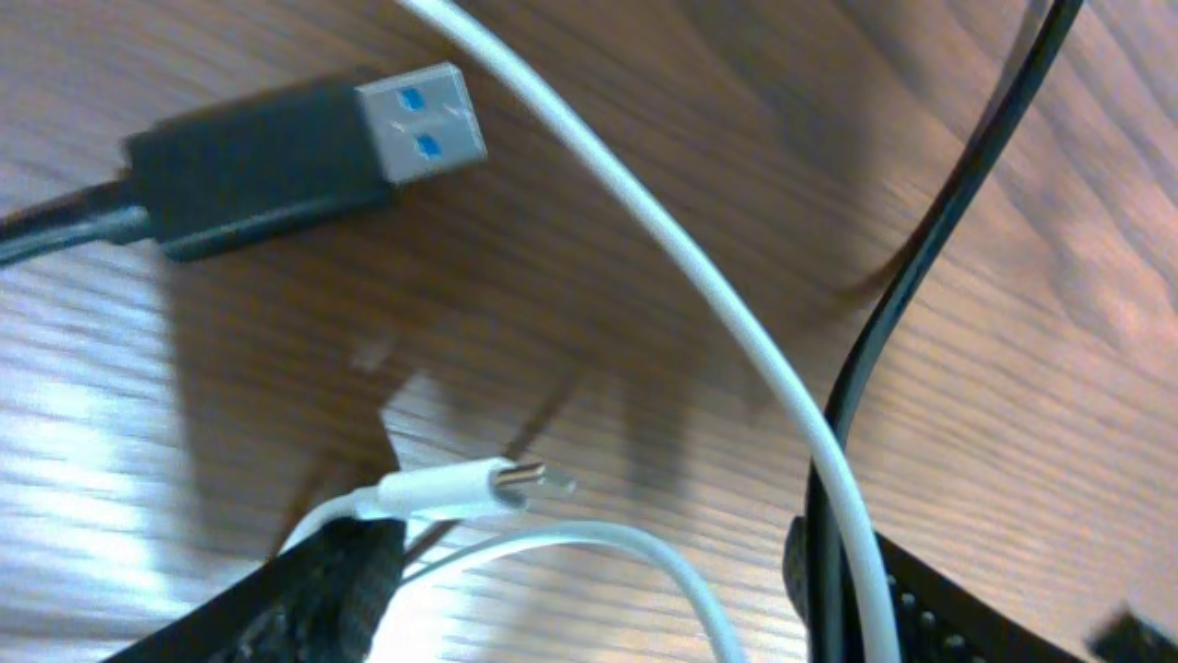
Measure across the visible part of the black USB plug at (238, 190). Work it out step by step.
Physical size: about 1.7 cm
Edges: (215, 110), (253, 241)
Size in the image = sqrt((253 - 215)^2 + (241 - 110)^2) = 136 px
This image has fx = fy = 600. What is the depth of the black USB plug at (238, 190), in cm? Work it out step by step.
Depth = focal length * physical size / size in the image = 600 * 1.7 / 136 = 7.5 cm
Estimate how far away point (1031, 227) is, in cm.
12.5
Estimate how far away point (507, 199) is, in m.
0.089
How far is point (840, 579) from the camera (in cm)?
8.3
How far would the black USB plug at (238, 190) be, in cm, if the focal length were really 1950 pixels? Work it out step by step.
Depth = focal length * physical size / size in the image = 1950 * 1.7 / 136 = 24.4 cm
